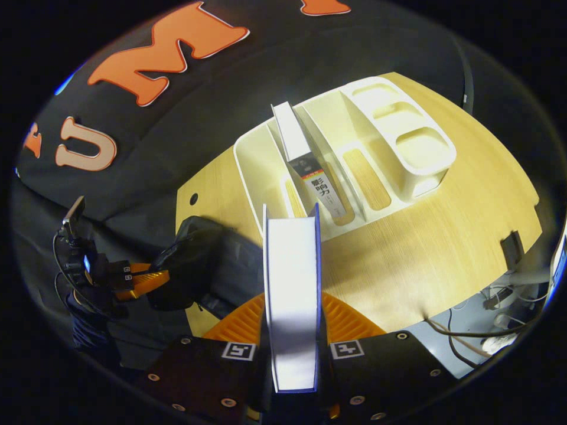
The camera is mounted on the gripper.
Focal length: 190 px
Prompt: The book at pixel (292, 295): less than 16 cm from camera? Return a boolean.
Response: True

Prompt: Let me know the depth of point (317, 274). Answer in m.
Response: 0.110 m

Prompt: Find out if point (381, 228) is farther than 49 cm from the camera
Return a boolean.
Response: False

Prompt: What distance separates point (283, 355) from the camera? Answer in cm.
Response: 9.2 cm

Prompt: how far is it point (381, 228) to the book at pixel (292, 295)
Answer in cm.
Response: 28.8 cm

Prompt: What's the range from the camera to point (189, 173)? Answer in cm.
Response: 75.2 cm

